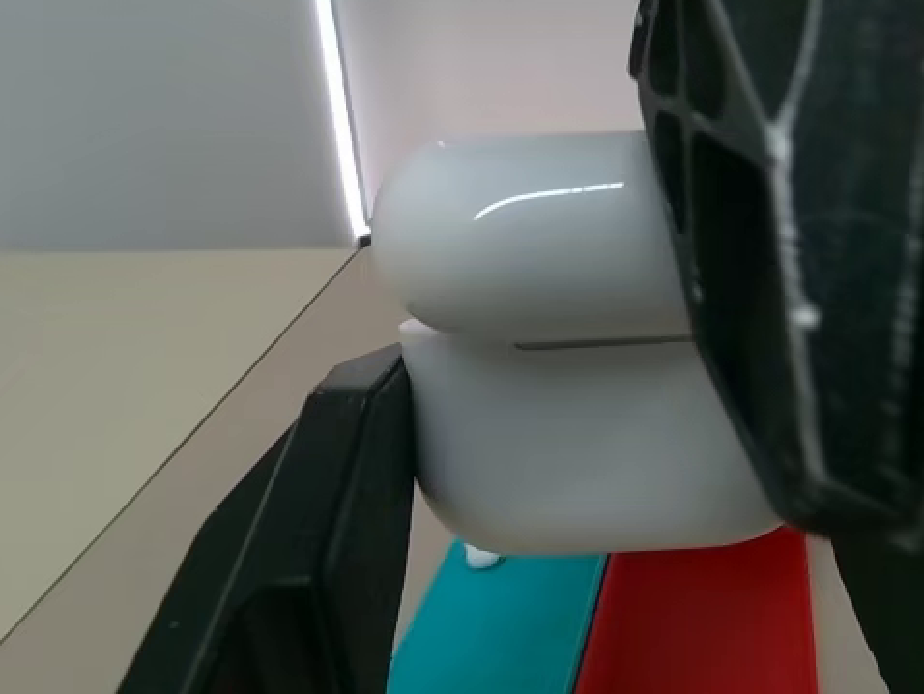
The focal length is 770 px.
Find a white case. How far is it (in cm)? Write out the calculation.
Pixel: (557, 375)
Opposite edges: (521, 137), (612, 552)
Size in pixels = √((612 − 521)² + (552 − 137)²) = 425 px
True size ≈ 4.8 cm
Depth = focal length × true size ÷ size in pixels = 770 × 4.8 ÷ 425 = 8.7 cm
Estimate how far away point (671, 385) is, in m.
0.08
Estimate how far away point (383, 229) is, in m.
0.07
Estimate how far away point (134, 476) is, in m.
0.38
